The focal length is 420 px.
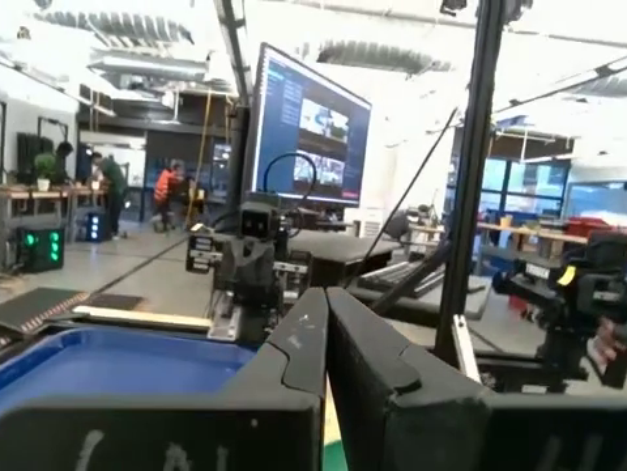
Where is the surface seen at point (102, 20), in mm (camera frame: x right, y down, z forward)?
(-2517, -2563, 4852)

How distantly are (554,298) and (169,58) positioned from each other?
5.967 meters

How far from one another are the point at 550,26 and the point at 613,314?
5.030 metres

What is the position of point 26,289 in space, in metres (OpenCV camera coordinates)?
(-2.674, 0.506, 3.721)

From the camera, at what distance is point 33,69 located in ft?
17.252

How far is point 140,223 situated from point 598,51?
6.136m

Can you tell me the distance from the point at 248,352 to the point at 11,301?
3.583 metres

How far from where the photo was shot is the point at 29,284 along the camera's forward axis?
3.865m

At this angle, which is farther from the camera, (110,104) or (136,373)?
(110,104)

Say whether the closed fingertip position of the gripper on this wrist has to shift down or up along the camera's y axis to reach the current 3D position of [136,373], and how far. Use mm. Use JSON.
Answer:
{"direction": "down", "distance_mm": 190}

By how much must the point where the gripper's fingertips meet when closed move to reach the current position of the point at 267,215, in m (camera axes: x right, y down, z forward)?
(-0.071, -0.050, 0.508)

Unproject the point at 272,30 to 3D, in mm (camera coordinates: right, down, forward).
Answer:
(-471, -2302, 4750)

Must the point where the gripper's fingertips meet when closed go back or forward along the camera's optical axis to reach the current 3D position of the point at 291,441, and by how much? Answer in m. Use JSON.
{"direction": "back", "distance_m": 0.074}

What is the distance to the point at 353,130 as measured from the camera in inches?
63.60

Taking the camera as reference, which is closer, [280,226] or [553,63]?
[280,226]

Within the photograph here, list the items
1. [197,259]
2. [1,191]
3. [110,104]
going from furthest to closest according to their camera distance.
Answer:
[110,104], [1,191], [197,259]

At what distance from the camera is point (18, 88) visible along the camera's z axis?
5.107m

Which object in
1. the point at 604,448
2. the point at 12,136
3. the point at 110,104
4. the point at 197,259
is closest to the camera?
the point at 604,448

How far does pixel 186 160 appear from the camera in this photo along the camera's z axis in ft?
19.689

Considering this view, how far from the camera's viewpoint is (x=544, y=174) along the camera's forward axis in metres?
5.911

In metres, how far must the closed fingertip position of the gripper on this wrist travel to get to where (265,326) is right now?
0.685

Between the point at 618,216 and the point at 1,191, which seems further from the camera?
the point at 618,216

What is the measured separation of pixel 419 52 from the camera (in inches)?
197.85

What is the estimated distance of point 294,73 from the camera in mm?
1212

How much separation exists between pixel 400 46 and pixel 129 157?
3.901 m

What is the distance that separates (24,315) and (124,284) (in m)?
1.180

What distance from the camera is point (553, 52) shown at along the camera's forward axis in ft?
16.488
